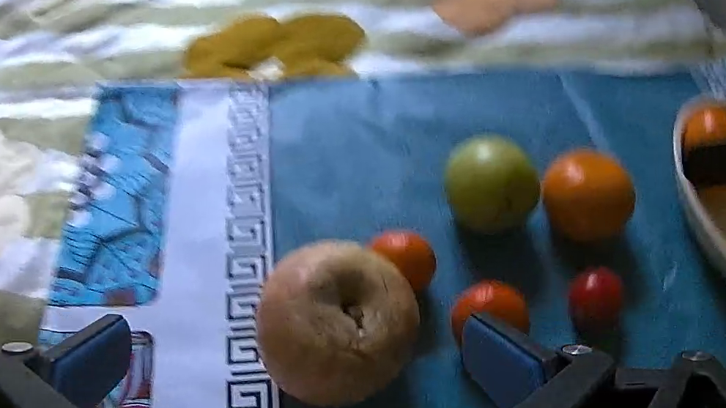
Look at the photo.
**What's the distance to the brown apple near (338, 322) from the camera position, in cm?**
about 21.0 cm

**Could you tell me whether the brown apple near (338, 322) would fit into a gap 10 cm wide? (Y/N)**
Y

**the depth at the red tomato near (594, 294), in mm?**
about 250 mm

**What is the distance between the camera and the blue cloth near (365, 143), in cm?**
about 35.5 cm

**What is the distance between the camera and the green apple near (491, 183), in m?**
about 0.277 m

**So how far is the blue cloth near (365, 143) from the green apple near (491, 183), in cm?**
about 10.2 cm

